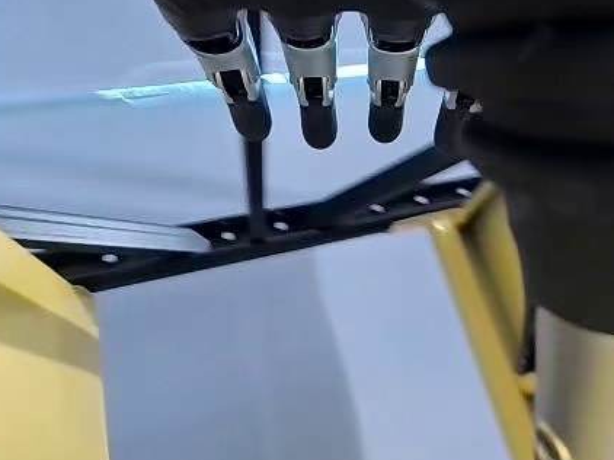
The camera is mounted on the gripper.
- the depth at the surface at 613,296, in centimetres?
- 6.7 centimetres
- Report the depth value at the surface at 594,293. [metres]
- 0.069 metres
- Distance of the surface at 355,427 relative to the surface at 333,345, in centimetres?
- 12.9 centimetres
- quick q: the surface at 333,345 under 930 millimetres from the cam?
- Yep
